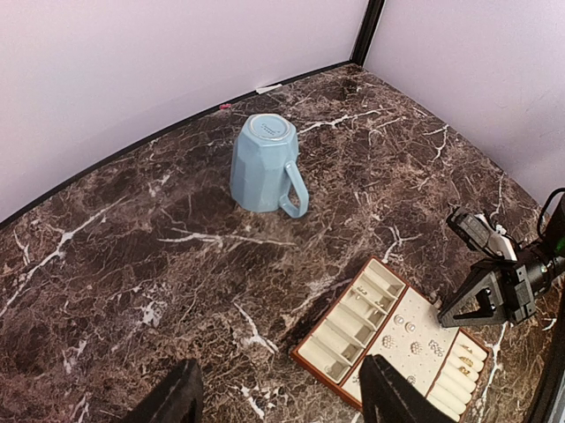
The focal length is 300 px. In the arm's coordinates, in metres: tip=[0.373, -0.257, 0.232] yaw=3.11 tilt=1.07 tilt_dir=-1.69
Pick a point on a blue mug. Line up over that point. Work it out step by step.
Blue mug: at (266, 147)
Spot straight below the gripper: (247, 397)
Offset right in the image ≈ 0.004 m
Offset up in the image ≈ 0.235 m
Image right, in the arm's axes = (cos(yaw), sin(yaw)) = (cos(3.11), sin(3.11)) = (-1.000, 0.032)
Image up, in the arm's axes = (-sin(yaw), cos(yaw)) = (-0.032, -1.000)
Move = offset right × image right + offset up × image up = 0.004 × (-1.000, 0.032) + 0.235 × (-0.032, -1.000) = (-0.012, -0.235) m
New position = tip + move = (0.373, -0.257) + (-0.012, -0.235) = (0.361, -0.492) m
Length of the move = √((-0.012)² + (-0.235)²) = 0.235 m
Lined up already (within 0.02 m)? 0.235 ≥ 0.02, so no
